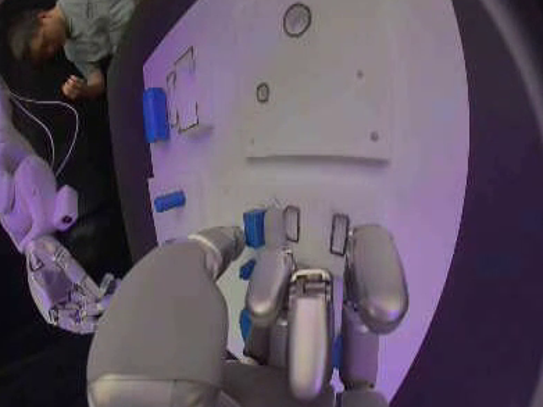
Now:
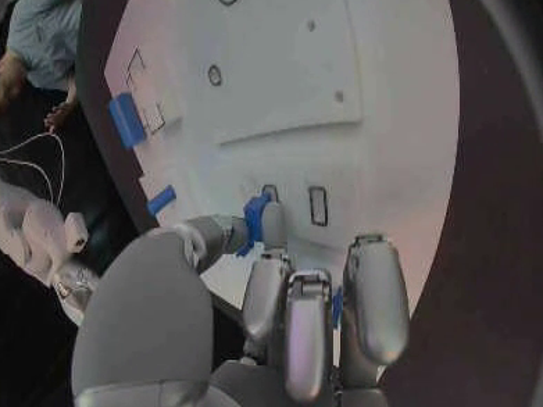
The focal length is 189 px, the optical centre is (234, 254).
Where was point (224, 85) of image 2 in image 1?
[270, 103]
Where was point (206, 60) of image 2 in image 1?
[258, 77]
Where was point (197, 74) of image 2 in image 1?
[246, 87]
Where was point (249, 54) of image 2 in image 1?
[301, 83]
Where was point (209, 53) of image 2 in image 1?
[262, 72]
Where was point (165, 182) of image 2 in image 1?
[177, 186]
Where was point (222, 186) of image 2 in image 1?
[240, 202]
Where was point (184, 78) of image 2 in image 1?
[228, 89]
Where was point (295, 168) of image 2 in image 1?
[321, 194]
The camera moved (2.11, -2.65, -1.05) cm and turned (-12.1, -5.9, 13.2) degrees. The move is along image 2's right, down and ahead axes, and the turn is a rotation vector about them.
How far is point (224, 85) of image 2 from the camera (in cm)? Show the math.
Same point in image 1: (270, 103)
Lens distortion: too large to triangulate
Depth ≈ 10.9 cm
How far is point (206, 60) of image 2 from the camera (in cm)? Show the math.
Same point in image 1: (258, 77)
Lens distortion: too large to triangulate
Depth ≈ 10.6 cm
